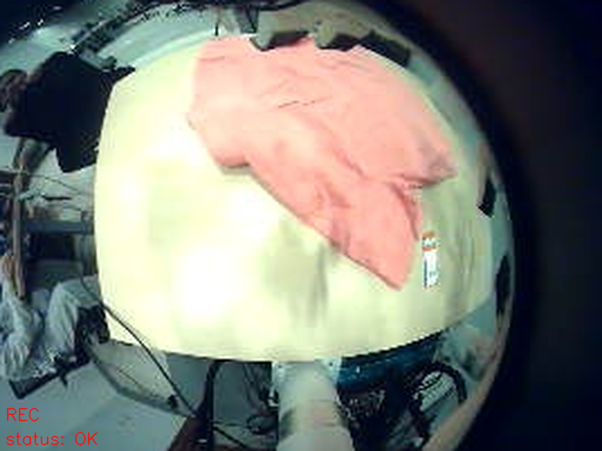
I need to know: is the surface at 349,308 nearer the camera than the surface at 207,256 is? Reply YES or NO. NO
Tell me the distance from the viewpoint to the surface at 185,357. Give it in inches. ~12.4 inches
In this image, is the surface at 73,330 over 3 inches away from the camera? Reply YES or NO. YES
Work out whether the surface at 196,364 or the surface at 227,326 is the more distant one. the surface at 196,364
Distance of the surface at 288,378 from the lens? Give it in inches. ~8.3 inches
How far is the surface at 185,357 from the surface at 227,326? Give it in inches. ~13.2 inches
